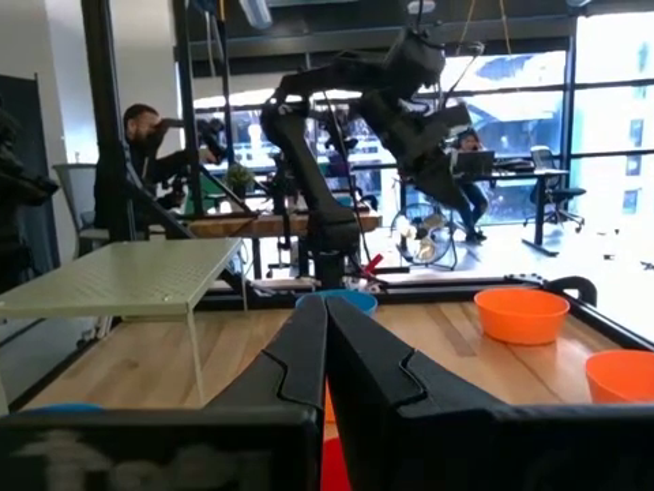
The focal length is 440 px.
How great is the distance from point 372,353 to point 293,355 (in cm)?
1.4

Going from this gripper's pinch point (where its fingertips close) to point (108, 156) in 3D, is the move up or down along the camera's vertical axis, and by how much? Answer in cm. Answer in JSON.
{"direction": "up", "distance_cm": 16.9}

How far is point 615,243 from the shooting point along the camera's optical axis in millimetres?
4437

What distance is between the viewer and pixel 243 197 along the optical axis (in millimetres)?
2158

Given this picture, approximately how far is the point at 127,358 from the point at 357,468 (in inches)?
23.55

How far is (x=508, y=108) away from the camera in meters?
4.384

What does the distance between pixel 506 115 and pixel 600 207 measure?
1.297m

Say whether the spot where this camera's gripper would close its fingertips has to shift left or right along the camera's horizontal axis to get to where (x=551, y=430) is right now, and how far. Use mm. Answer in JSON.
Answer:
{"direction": "right", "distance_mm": 16}

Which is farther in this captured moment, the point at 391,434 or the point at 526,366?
the point at 526,366

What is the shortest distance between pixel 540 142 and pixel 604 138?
1.944 ft

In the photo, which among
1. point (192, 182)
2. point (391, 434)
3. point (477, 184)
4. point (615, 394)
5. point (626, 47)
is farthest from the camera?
point (626, 47)

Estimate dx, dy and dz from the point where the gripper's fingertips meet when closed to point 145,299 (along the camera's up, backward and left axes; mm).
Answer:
(-33, -302, 176)

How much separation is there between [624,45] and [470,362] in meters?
4.935

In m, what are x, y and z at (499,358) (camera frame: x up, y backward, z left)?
(-0.141, -0.573, -0.214)

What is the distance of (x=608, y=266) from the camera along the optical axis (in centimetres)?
404.8

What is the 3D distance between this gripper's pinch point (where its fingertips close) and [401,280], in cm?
77.6

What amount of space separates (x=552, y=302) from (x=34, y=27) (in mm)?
3726

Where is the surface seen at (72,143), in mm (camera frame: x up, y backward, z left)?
(780, -3238, 1949)

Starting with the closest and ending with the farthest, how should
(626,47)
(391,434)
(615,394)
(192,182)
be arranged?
(391,434) < (615,394) < (192,182) < (626,47)

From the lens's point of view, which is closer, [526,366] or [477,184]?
[526,366]

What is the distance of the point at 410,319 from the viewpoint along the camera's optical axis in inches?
27.98

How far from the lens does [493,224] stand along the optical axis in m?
4.463

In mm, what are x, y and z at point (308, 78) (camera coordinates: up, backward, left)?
(276, -731, 32)

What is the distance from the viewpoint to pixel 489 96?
14.318ft

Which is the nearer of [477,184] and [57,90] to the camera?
[57,90]

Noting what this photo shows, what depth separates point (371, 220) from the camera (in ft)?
5.999

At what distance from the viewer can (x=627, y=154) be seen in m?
4.437
